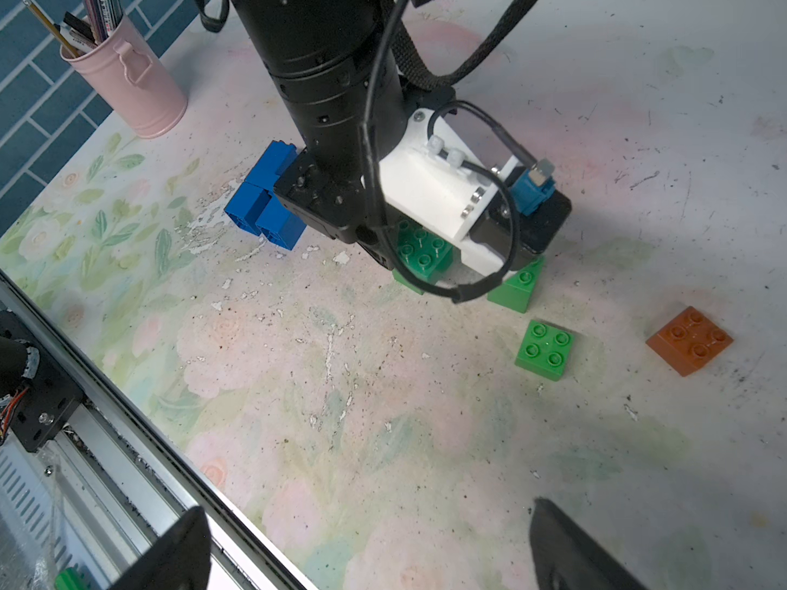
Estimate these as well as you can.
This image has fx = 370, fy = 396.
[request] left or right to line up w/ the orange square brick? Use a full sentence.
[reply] The side of the gripper that the orange square brick is on is the right.
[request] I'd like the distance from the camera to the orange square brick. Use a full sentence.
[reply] The photo places the orange square brick at a depth of 246 millimetres.
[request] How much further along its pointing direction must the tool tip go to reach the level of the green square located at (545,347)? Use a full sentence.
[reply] To be level with the green square located at (545,347), the gripper must still advance 167 millimetres.
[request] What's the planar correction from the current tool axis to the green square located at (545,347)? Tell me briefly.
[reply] Go 134 millimetres to the right and 57 millimetres down.
